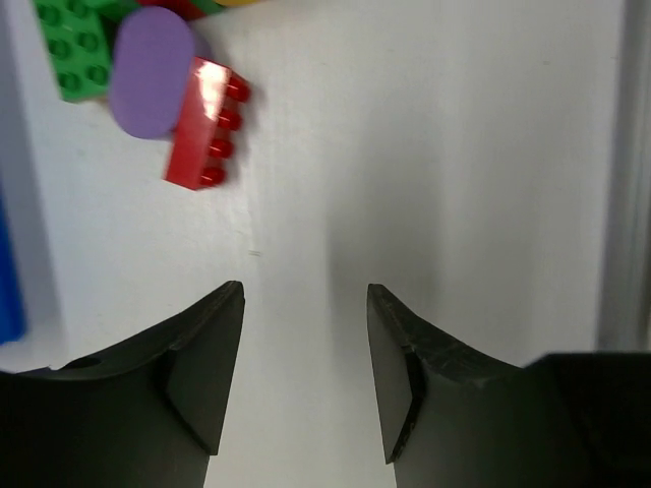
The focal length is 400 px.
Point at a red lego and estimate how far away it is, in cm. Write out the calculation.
Position in the image: (203, 124)
Opposite edges: (191, 189), (224, 66)
Apparent size = √((224 − 191)² + (189 − 66)²) = 127 px
Real size ≈ 6.4 cm
Depth = focal length × real size / apparent size = 400 × 6.4 / 127 = 20.2 cm
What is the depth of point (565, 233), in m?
0.23
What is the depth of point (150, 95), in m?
0.20
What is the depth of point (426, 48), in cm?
21.3
